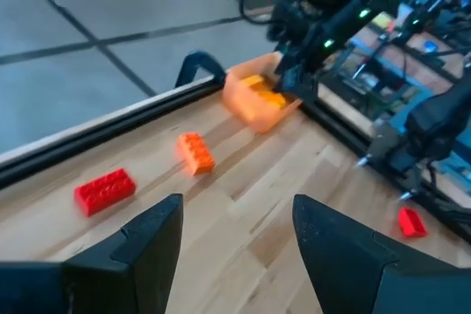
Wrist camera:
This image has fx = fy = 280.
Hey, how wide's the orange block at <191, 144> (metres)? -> About 0.037 m across.
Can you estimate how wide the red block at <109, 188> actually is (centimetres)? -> It measures about 3.2 cm.
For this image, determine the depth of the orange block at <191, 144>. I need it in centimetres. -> Looks like 41.9 cm.
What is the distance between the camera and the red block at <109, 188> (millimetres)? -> About 329 mm from the camera.
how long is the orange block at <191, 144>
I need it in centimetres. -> Best guess, 6.7 cm.
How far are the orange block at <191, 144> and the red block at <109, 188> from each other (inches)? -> Best guess: 5.4 in.
